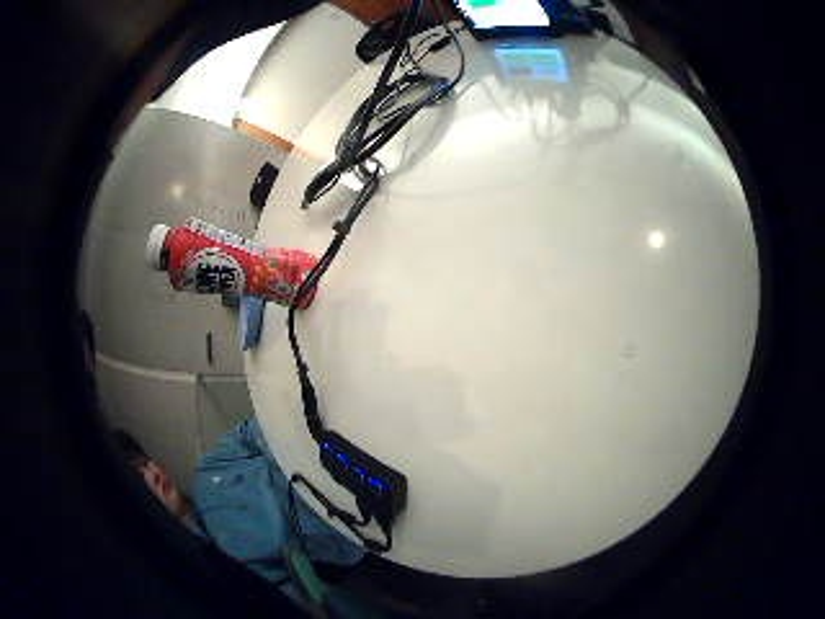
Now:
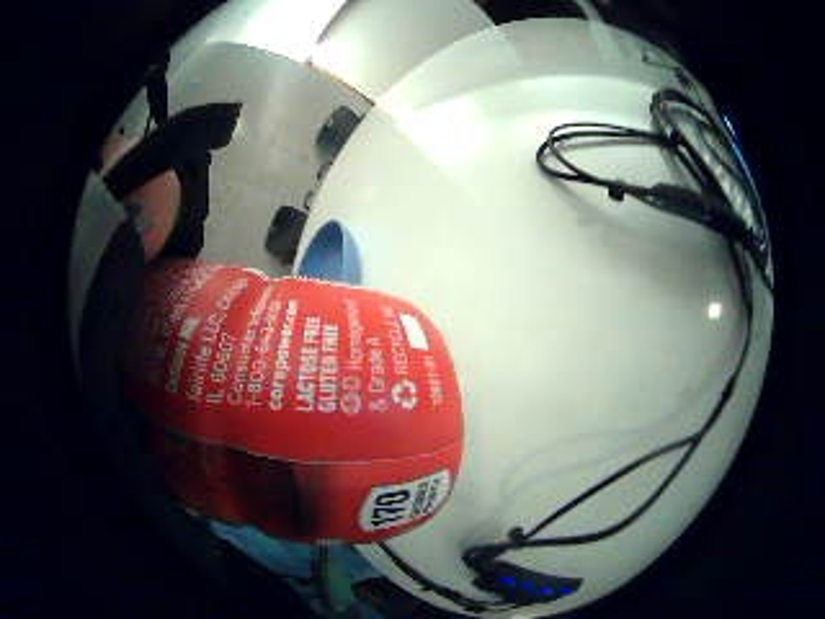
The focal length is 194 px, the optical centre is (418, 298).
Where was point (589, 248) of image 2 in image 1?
[306, 236]
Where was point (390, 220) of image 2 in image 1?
hidden
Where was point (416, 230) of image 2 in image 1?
hidden
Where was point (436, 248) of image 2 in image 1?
hidden
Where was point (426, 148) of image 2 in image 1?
[286, 212]
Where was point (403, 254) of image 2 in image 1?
hidden
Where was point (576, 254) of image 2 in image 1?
[303, 240]
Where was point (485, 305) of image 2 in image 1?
hidden
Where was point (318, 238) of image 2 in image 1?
hidden
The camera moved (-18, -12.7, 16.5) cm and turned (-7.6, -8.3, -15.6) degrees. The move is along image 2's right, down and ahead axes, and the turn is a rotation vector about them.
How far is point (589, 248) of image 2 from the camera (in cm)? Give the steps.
In image 1: (306, 236)
Lens distortion: too large to triangulate
Estimated depth ≈ 8.0 cm
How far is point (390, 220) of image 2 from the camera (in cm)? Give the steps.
In image 1: hidden, so can't triangulate
Estimated depth ≈ 20.1 cm
